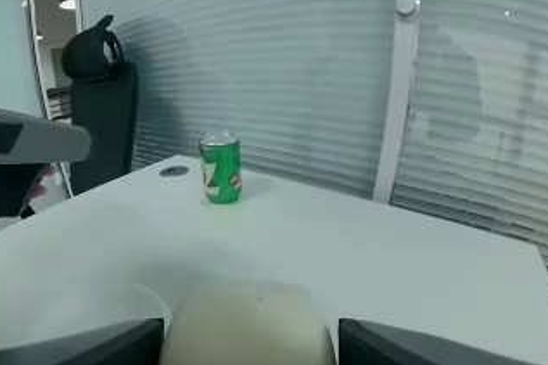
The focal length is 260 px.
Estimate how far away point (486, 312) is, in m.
0.21
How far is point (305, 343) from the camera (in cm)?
7.0
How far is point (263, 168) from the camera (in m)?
0.64
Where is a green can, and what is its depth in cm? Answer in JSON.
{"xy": [218, 146], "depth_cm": 38.8}
